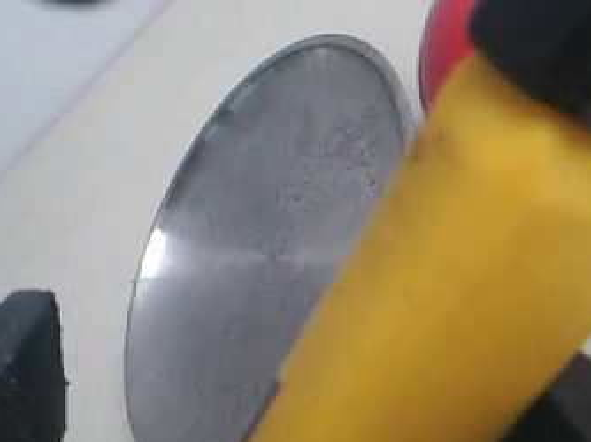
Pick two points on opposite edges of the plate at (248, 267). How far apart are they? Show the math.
Actual size ≈ 20.0 cm
Edges: (137, 440), (356, 40)
Size in the image = √((356 - 137)² + (440 - 40)²) = 456 px
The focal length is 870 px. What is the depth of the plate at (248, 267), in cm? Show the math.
Distance = focal length × actual size / size in the image = 870 × 20.0 / 456 = 38.2 cm
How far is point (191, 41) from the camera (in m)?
0.564
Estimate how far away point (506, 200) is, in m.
0.075
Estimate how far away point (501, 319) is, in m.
0.081
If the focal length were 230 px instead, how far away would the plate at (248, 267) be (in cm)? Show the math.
Distance = focal length × actual size / size in the image = 230 × 20.0 / 456 = 10.1 cm
